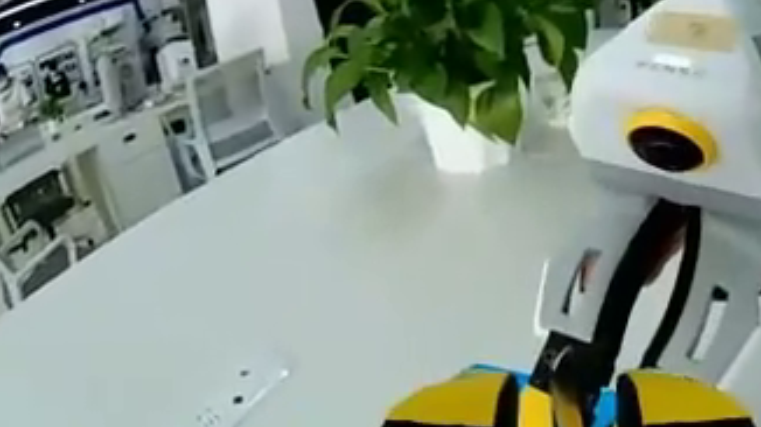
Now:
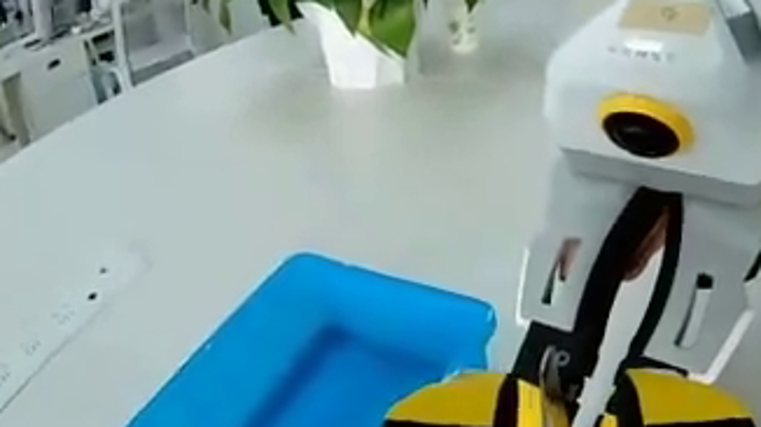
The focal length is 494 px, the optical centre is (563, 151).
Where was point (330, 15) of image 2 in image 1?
[437, 110]
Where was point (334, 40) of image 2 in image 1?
[441, 130]
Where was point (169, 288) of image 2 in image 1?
[322, 391]
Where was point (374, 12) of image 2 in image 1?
[481, 104]
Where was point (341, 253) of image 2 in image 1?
[492, 349]
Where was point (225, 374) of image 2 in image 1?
out of view
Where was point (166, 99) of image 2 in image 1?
[267, 186]
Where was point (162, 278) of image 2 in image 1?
[312, 381]
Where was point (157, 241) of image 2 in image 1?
[297, 343]
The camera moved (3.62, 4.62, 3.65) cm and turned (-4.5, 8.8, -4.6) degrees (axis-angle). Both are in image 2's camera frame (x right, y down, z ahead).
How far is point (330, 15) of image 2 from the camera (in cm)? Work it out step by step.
Match in image 1: (437, 110)
Lens distortion: too large to triangulate
Depth ≈ 56.9 cm
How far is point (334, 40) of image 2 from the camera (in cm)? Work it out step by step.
Match in image 1: (441, 130)
Lens distortion: too large to triangulate
Depth ≈ 59.3 cm
